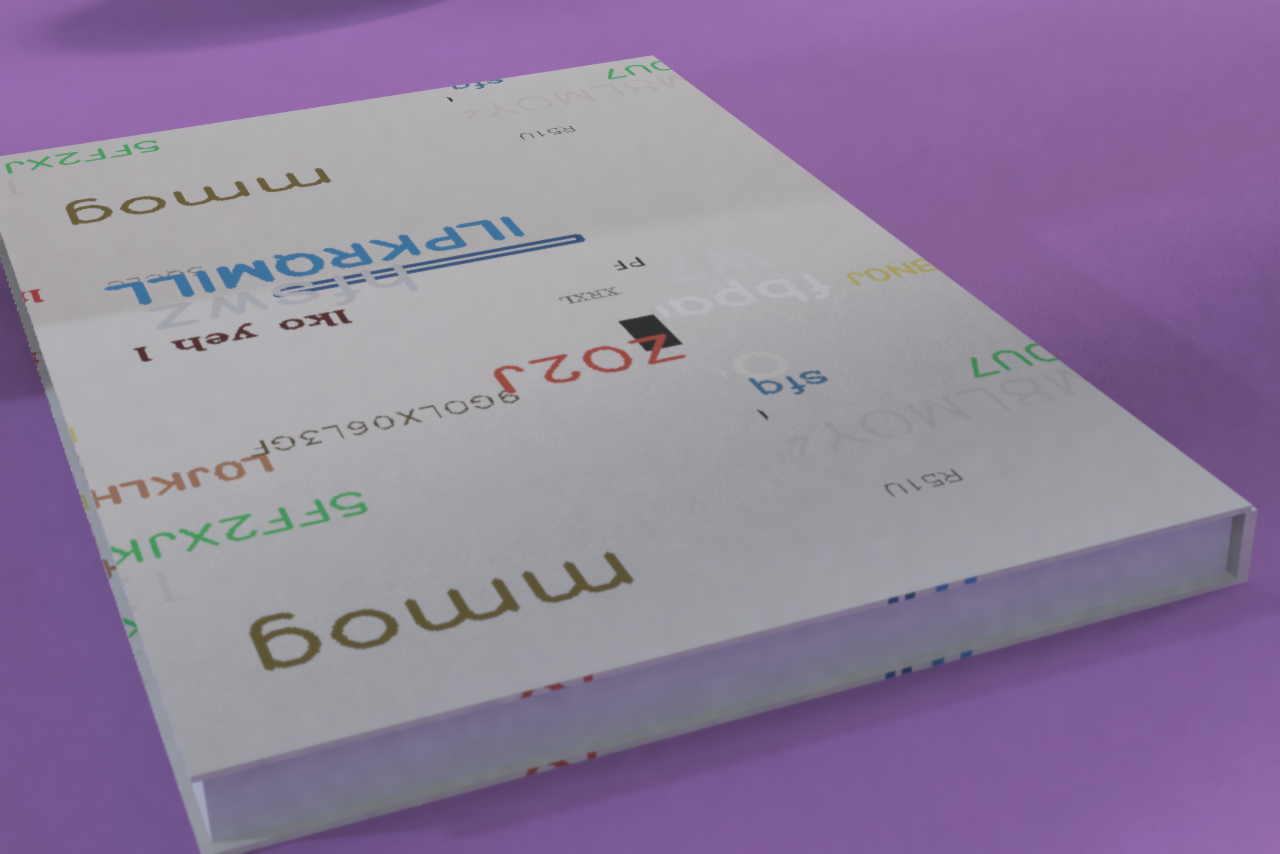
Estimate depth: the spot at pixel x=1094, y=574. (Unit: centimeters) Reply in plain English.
In camera coordinates, the spot at pixel x=1094, y=574 has a depth of 28.9 cm.
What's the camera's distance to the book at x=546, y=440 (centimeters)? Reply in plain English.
Measured from the camera, the book at x=546, y=440 is 31.4 cm away.
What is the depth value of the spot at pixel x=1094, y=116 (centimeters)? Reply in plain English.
The spot at pixel x=1094, y=116 appears at a camera distance of 46.8 cm.
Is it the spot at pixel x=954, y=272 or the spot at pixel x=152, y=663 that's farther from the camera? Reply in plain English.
Out of the spot at pixel x=954, y=272 and the spot at pixel x=152, y=663, the one further from the camera is the spot at pixel x=954, y=272.
